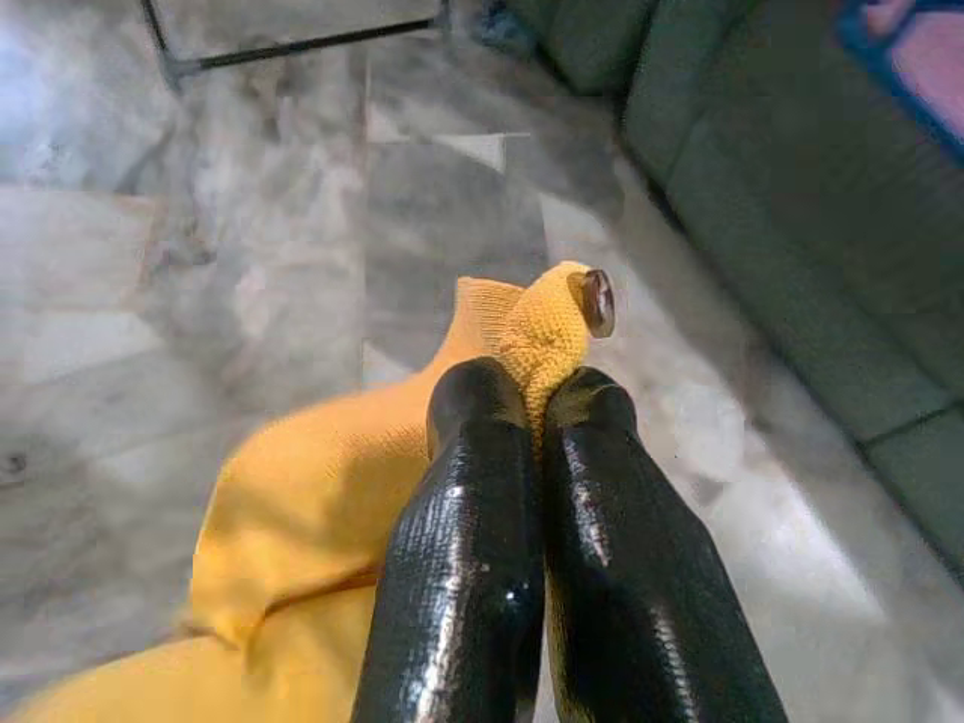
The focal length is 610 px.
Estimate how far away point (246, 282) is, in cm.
86.7
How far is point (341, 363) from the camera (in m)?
0.84
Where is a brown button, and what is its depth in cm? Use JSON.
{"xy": [597, 289], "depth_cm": 9.2}
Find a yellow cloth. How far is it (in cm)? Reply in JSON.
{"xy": [356, 440], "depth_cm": 12.1}
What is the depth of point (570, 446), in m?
0.07
